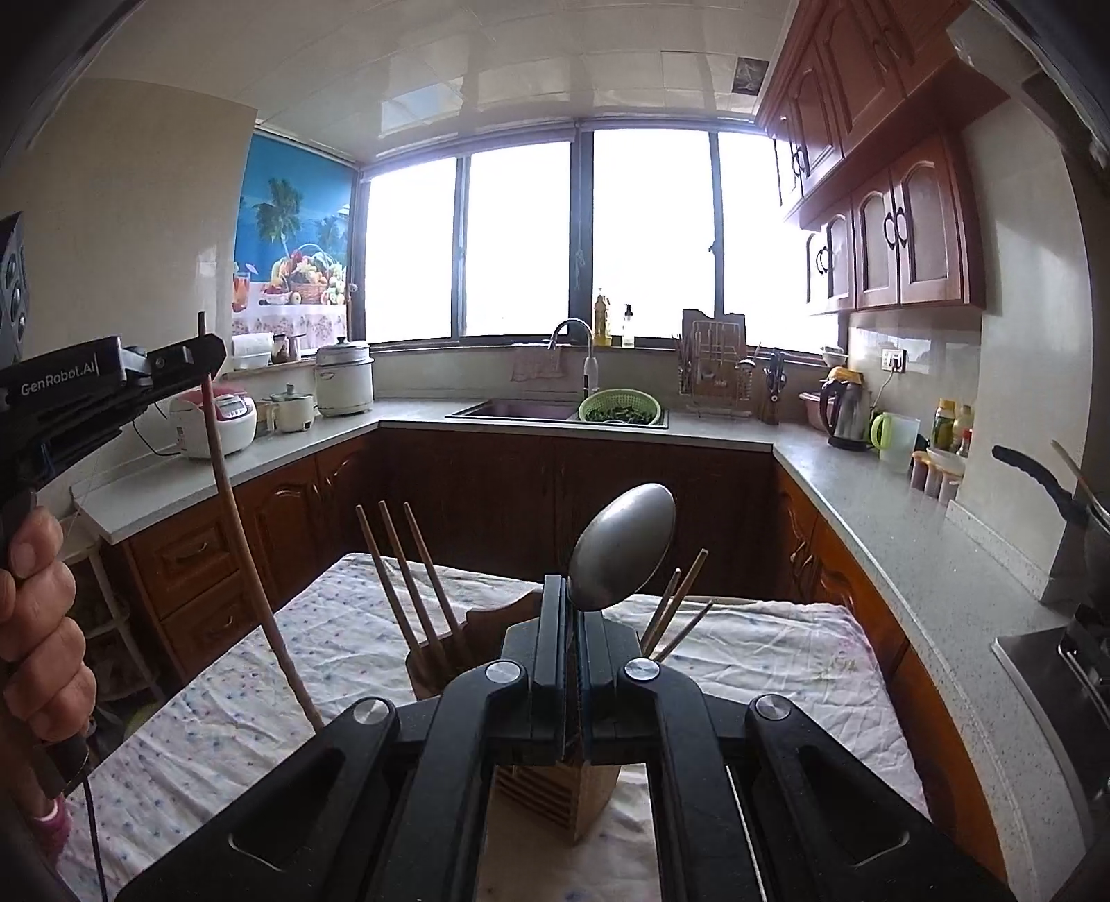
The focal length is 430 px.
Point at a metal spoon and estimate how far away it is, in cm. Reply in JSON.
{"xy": [625, 545], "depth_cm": 10.6}
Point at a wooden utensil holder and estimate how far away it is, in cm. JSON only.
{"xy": [556, 792], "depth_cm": 22.1}
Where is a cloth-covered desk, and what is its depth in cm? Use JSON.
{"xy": [277, 681], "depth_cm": 36.8}
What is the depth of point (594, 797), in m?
0.237
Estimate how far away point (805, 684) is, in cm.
38.3
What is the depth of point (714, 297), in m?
1.829
